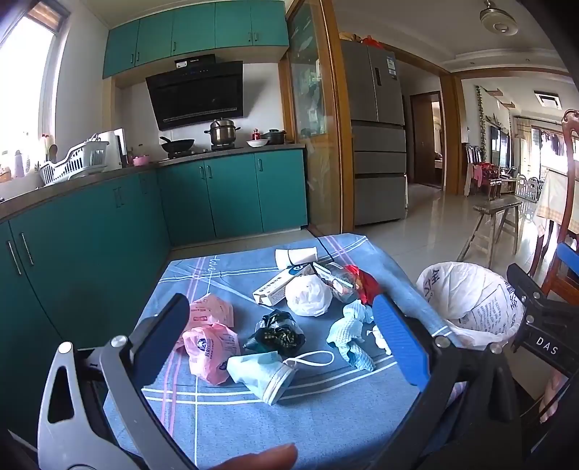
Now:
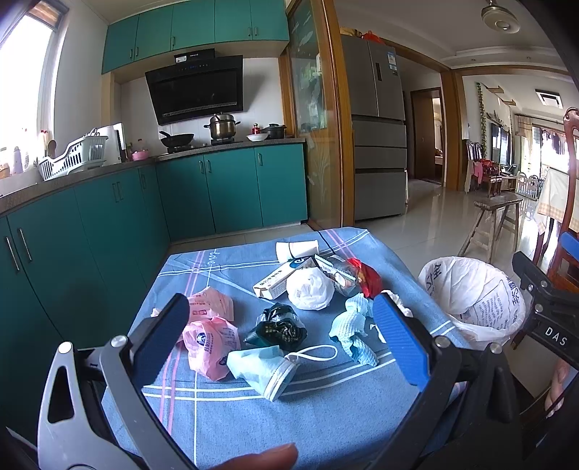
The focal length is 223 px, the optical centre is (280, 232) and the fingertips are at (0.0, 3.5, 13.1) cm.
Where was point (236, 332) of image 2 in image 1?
[236, 338]
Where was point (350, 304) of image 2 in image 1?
[347, 310]
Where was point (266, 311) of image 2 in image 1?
[265, 317]
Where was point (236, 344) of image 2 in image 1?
[236, 349]
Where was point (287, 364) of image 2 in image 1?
[286, 369]
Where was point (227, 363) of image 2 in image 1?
[227, 368]
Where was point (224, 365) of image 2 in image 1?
[224, 370]
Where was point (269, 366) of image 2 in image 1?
[267, 371]
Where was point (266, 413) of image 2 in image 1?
[265, 416]
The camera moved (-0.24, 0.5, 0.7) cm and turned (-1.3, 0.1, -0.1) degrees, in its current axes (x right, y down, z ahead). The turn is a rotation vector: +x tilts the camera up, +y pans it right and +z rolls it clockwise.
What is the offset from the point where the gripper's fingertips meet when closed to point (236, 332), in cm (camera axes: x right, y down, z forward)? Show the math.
In image 1: (236, 338)
Lens distortion: small
Without the rotation = (236, 338) rotated by (1.3, -0.1, 0.1) degrees = (236, 332)
Parallax in x = 236 - 236 = 0 px, too small to triangulate
Depth by eye: about 26.3 cm
Right of the camera: about -5.7 cm
Down from the camera: about 12.9 cm
Offset = (right, down, depth) - fingertips = (-5.7, 12.9, 26.3) - (0.0, 3.5, 13.1) = (-5.7, 9.4, 13.2) cm
Between the fingers? no
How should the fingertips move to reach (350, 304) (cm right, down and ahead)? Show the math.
In image 1: (347, 310)
Lens distortion: small
Without the rotation = (347, 310) rotated by (1.3, -0.1, 0.1) degrees = (346, 304)
Parallax in x = 346 - 350 = -4 px, too small to triangulate
Depth by eye: about 29.9 cm
Right of the camera: about 10.0 cm
Down from the camera: about 10.3 cm
Offset = (right, down, depth) - fingertips = (10.0, 10.3, 29.9) - (0.0, 3.5, 13.1) = (10.0, 6.8, 16.8) cm
Between the fingers? no
